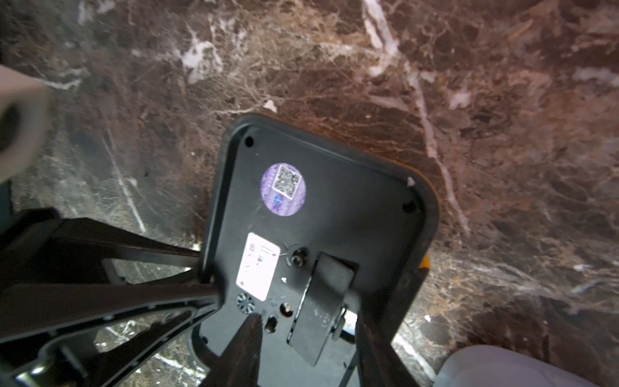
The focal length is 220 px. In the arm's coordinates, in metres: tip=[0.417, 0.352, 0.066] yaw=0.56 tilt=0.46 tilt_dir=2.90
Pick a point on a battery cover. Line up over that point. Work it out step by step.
Battery cover: at (321, 301)
Going straight down, the gripper lands at: (316, 306)
Error right in the image ~ 0.003 m
Error up in the image ~ 0.003 m
Image right, in the arm's axes = (cos(yaw), sin(yaw)) = (cos(0.56), sin(0.56)) = (0.847, 0.531)
Image up, in the arm's axes = (-sin(yaw), cos(yaw)) = (-0.531, 0.847)
Move = error right * image right + error up * image up = 0.003 * (0.847, 0.531) + 0.003 * (-0.531, 0.847) = (0.001, 0.004) m
Goal = tip + move = (0.417, 0.352) + (0.001, 0.004) = (0.418, 0.356) m
Length of the move = sqrt(0.001**2 + 0.004**2) = 0.004 m
Lined up before the move (within 0.02 m)? 0.004 < 0.02, so yes
